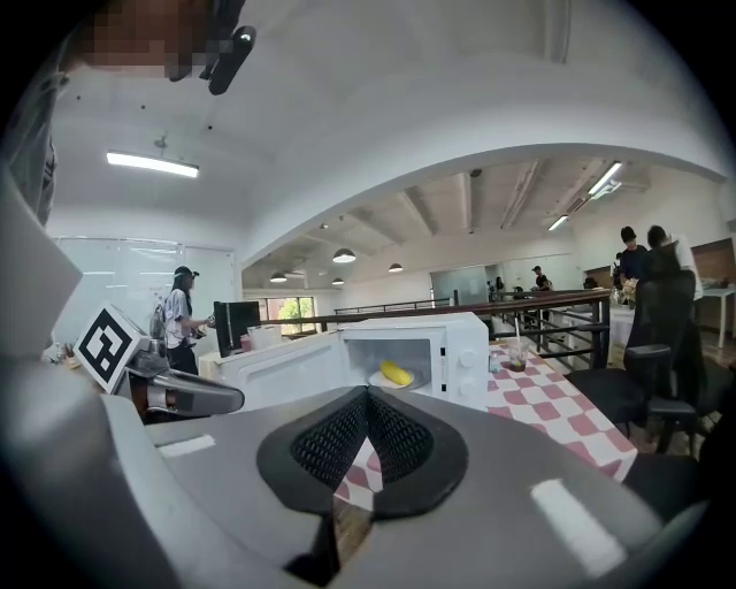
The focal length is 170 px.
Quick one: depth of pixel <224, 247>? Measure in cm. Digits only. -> 251.1
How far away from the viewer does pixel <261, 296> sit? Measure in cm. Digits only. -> 453.1
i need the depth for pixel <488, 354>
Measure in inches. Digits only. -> 13.3
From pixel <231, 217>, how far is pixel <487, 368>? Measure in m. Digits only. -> 3.945
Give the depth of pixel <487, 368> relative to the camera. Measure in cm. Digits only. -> 33.9
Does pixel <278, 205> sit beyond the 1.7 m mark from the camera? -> yep
